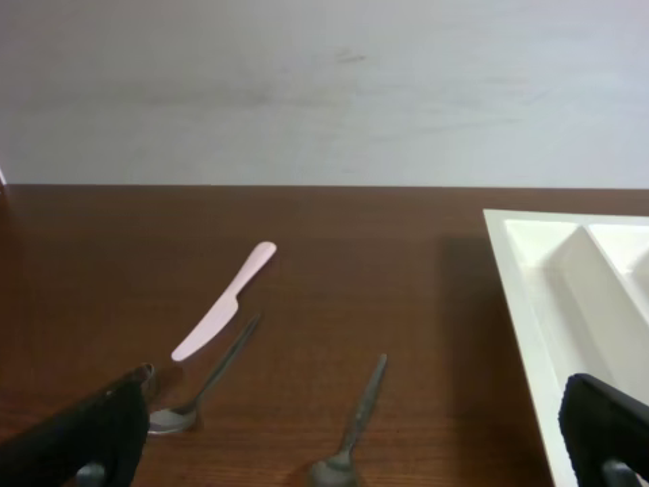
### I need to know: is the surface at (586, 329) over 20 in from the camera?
no

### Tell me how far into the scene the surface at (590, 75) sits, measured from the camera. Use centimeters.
51.4 cm

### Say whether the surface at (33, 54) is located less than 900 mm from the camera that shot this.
yes

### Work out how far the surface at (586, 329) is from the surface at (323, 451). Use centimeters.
23.6 cm

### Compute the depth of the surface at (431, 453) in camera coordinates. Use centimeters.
26.0 cm

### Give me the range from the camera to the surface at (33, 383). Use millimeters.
332 mm

